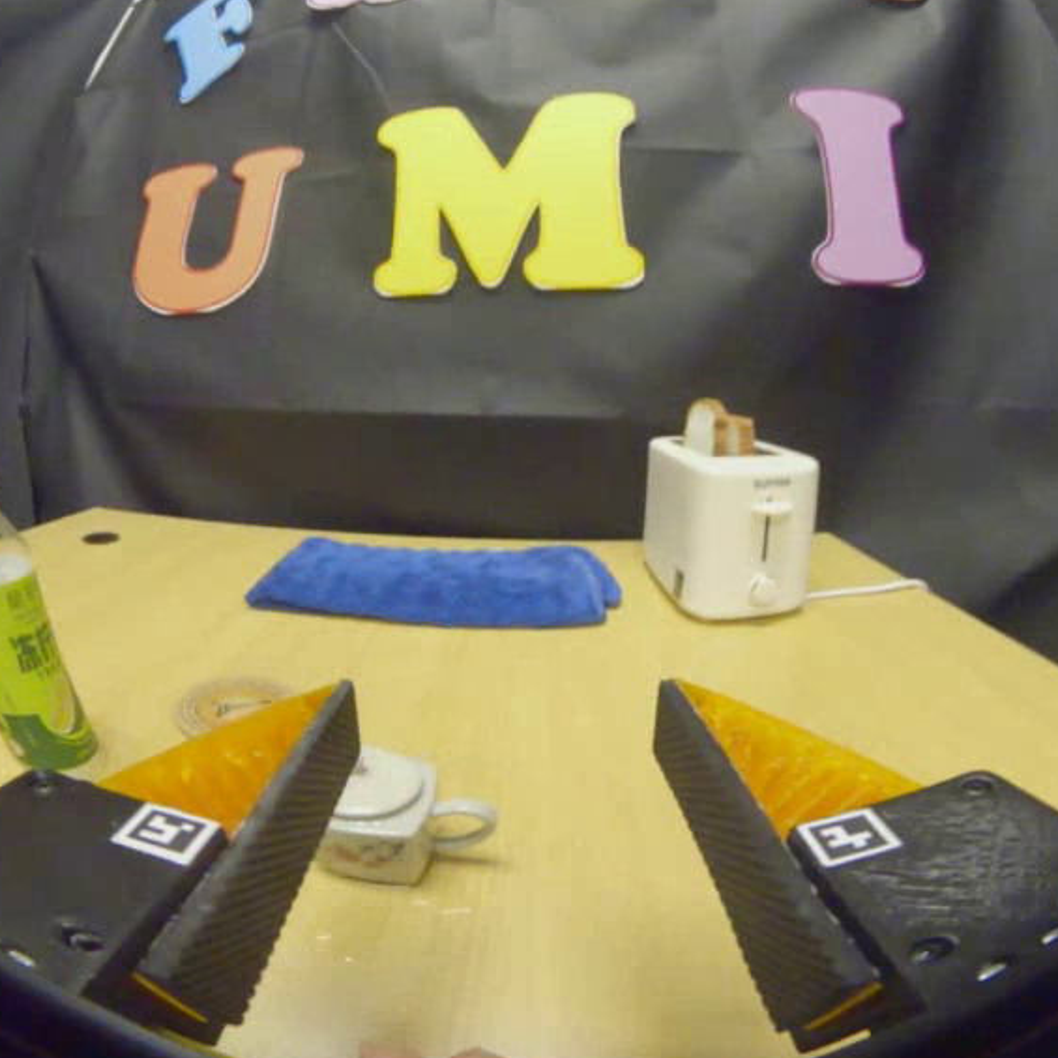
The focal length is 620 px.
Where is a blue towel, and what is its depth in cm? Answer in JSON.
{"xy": [489, 587], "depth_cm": 62.5}
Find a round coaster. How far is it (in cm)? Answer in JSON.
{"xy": [223, 699], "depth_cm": 38.3}
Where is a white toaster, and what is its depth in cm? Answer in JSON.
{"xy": [731, 502], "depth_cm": 51.4}
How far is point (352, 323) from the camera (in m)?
0.812
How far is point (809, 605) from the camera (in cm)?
56.6
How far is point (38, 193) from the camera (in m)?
0.767
